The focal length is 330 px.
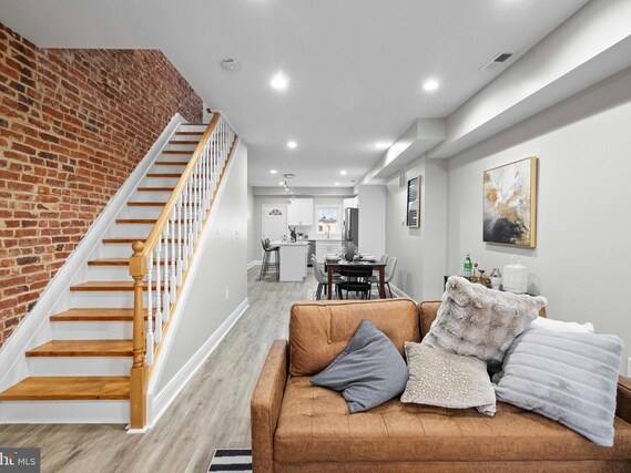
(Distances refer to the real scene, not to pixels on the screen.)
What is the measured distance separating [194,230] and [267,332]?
5.34ft

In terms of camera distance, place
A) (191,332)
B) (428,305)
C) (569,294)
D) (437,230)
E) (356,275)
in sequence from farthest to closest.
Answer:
1. (356,275)
2. (437,230)
3. (191,332)
4. (569,294)
5. (428,305)

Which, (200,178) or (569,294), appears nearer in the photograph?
(569,294)

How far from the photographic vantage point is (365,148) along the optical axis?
573 centimetres

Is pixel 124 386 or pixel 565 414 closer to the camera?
pixel 565 414

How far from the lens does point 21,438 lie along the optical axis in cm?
202

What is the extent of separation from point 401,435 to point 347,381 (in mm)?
371

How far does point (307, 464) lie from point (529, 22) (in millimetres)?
2826

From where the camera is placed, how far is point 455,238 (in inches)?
175

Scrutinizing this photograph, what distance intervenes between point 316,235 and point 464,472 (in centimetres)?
981

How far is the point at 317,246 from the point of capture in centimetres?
1069

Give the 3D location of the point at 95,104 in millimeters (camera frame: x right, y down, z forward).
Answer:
(-2105, -1267, 3185)

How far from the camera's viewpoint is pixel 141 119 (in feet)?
13.3

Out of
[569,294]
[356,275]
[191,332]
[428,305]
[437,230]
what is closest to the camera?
[428,305]

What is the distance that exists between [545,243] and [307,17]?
2.53 m

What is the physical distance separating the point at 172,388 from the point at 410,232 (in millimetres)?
4280

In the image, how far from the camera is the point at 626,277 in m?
2.00

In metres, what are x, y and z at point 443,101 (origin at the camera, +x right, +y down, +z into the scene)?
(1.36, -1.44, 3.50)

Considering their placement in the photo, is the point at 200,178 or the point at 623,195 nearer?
the point at 623,195

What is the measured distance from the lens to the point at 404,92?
3.27 m

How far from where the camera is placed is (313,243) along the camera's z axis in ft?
35.0

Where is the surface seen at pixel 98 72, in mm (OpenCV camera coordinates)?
(-2102, -1589, 3212)

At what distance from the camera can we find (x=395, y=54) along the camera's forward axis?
2559mm
